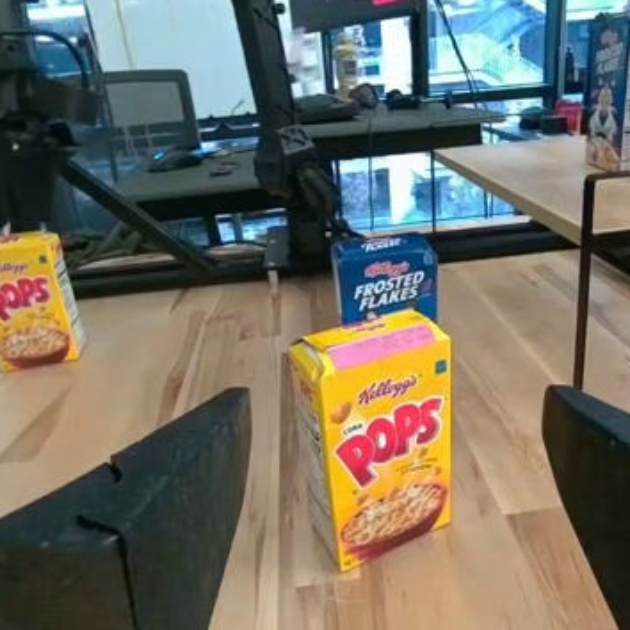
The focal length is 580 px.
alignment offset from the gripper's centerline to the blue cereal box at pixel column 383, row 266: right: 14 mm; down: 62 mm
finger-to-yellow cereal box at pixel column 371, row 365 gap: 162 mm
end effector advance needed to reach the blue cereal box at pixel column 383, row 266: 313 mm
